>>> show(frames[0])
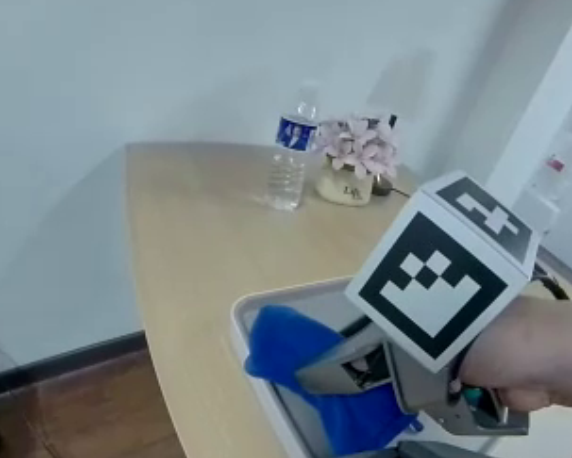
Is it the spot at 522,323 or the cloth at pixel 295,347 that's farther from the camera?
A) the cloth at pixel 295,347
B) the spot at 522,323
A
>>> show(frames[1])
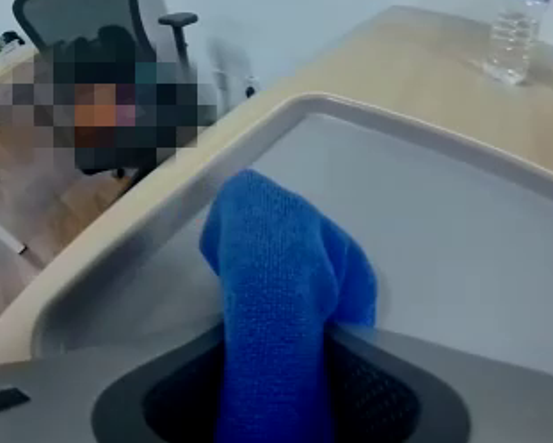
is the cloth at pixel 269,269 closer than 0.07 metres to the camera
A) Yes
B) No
B
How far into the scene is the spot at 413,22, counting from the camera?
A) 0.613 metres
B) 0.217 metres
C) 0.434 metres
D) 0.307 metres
C
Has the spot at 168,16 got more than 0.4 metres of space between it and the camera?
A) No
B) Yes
B
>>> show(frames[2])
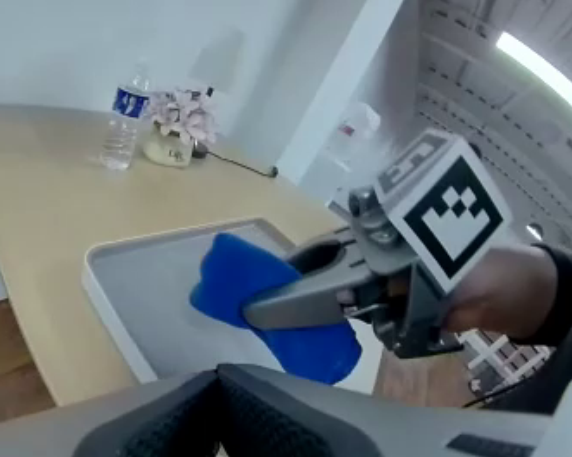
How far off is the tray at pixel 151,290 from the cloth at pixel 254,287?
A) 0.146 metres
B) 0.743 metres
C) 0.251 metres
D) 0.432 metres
A
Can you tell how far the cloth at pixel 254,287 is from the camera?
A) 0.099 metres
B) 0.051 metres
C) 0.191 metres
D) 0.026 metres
C
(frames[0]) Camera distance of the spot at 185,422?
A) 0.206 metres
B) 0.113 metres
A
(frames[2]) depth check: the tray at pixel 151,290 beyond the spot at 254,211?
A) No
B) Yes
A
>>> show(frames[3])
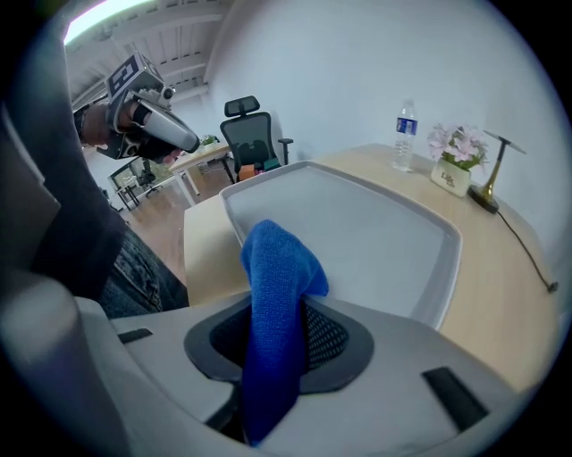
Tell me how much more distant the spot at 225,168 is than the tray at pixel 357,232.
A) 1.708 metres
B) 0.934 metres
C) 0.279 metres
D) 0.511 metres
B
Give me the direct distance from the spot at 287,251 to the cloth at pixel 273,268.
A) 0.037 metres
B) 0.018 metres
B
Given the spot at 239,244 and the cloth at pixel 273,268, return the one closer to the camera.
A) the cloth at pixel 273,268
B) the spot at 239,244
A
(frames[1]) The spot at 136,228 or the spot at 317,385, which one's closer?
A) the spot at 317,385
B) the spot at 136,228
A
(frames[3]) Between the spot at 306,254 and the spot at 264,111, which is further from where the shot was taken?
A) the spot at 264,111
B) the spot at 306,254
A
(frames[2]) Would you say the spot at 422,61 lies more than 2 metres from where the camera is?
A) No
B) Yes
B
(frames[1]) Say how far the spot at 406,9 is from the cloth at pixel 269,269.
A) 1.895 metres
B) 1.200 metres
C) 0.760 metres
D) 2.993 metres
C
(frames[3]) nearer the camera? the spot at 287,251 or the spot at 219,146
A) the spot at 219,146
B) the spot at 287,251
B
